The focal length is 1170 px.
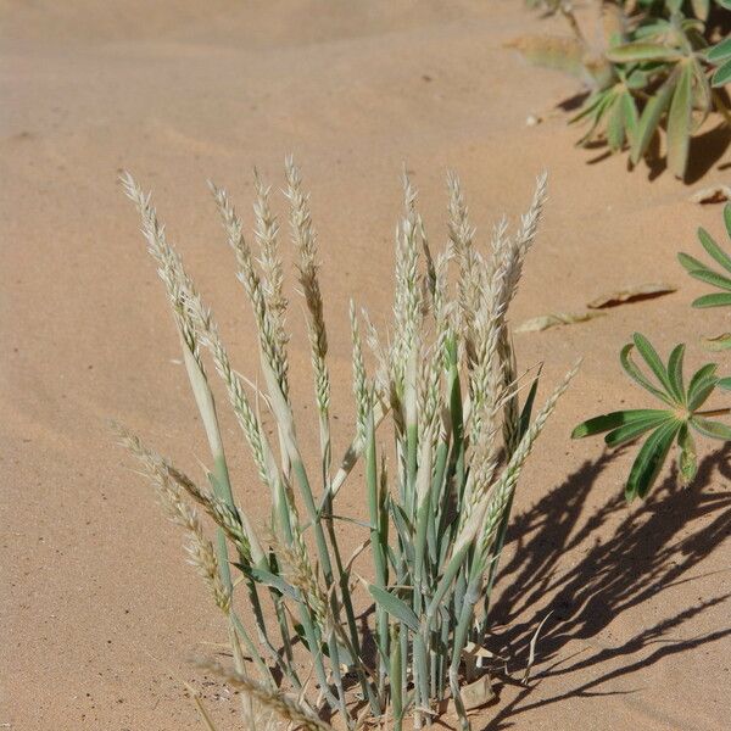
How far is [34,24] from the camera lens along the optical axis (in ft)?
24.4

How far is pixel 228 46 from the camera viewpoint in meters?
6.94

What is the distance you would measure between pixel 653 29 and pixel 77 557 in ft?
8.59

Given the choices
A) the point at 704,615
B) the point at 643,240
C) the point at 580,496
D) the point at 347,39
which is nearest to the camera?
the point at 704,615

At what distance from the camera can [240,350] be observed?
335cm

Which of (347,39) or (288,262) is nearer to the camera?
(288,262)

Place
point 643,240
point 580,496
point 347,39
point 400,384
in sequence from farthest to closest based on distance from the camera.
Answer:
point 347,39 → point 643,240 → point 580,496 → point 400,384

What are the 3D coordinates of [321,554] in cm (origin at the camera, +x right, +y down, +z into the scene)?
(-7, 29, 178)

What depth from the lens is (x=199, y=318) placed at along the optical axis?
1.62m

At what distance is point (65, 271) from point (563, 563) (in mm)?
2044

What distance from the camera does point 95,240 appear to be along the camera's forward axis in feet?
12.8

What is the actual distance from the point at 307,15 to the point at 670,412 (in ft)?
19.4

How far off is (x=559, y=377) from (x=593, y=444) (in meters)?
0.31

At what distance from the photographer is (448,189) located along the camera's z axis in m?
1.69

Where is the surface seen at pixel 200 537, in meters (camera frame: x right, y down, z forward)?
(-0.21, 0.22, 1.50)

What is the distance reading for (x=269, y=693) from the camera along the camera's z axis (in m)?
1.37

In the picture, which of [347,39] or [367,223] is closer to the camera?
[367,223]

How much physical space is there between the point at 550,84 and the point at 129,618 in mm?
3598

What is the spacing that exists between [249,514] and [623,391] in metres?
0.98

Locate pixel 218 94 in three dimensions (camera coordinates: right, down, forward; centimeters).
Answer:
(-67, -124, 538)

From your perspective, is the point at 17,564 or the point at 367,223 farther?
the point at 367,223

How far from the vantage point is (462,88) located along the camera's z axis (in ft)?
17.5

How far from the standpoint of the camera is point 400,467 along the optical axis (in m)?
1.82
